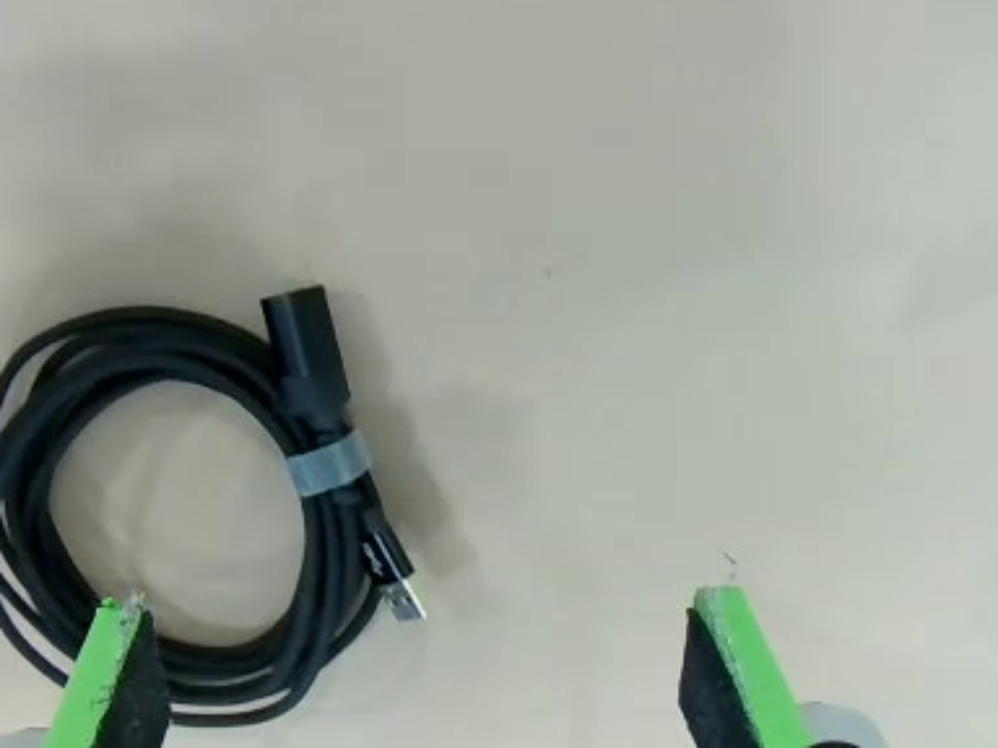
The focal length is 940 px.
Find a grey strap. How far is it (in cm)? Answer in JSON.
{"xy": [318, 471], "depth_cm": 23.5}
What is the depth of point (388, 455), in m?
0.255
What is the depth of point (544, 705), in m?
0.270
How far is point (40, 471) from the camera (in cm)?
26.0
